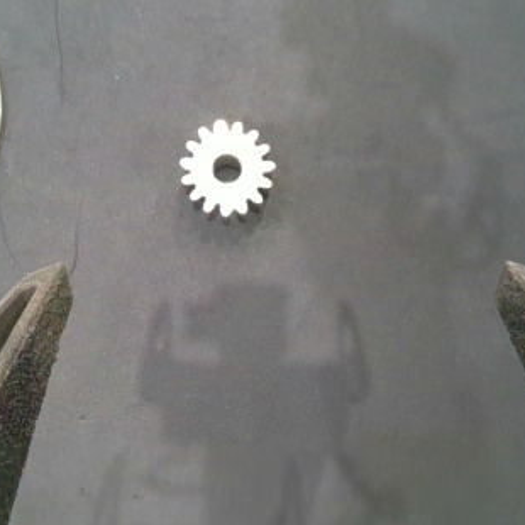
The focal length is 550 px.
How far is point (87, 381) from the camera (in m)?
0.324
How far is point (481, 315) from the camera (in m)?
0.320
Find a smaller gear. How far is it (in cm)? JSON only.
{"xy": [227, 166], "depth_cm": 30.6}
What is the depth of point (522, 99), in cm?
31.4
